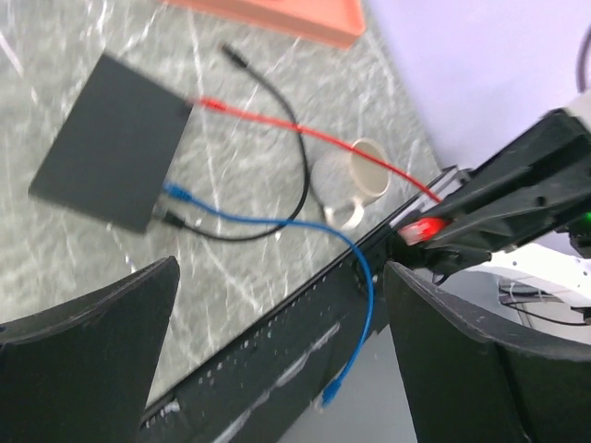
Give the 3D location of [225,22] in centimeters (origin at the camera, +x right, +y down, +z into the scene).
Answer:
(-9.2, -27.1, 48.2)

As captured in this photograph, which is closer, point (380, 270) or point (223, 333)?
point (223, 333)

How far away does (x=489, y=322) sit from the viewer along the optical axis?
0.271 feet

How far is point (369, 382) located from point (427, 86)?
1.877ft

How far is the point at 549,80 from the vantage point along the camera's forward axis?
0.59 m

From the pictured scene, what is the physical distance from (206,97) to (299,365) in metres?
0.35

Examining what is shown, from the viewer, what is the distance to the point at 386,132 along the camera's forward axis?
648mm

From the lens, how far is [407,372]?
11.5 centimetres

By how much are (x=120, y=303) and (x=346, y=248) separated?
0.46 meters

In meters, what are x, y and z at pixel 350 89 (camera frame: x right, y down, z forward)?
(0.095, -0.226, 0.610)

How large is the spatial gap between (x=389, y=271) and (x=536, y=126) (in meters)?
0.19

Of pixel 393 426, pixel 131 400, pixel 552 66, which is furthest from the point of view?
pixel 552 66

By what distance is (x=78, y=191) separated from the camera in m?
0.32

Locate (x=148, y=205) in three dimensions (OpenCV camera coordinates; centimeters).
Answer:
(-14.4, -1.8, 35.6)

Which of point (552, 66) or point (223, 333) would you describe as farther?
point (552, 66)

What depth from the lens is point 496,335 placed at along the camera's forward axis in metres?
0.07

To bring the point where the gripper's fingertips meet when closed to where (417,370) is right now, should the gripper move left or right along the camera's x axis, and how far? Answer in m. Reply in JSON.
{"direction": "right", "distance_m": 0.042}

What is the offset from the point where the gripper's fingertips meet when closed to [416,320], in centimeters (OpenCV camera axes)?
(4.2, 1.1, -4.3)

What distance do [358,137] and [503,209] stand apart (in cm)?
38.5

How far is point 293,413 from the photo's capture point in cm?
43.1

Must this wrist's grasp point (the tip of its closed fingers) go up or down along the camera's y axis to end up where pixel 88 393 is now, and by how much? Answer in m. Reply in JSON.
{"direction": "down", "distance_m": 0.023}

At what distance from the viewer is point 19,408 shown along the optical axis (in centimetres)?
6.6

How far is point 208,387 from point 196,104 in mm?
323

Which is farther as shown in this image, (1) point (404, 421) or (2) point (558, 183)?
(1) point (404, 421)

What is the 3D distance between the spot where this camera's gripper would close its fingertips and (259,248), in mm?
305

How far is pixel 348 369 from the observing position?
446mm

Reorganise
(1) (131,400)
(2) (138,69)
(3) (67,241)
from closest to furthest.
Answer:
(1) (131,400), (3) (67,241), (2) (138,69)
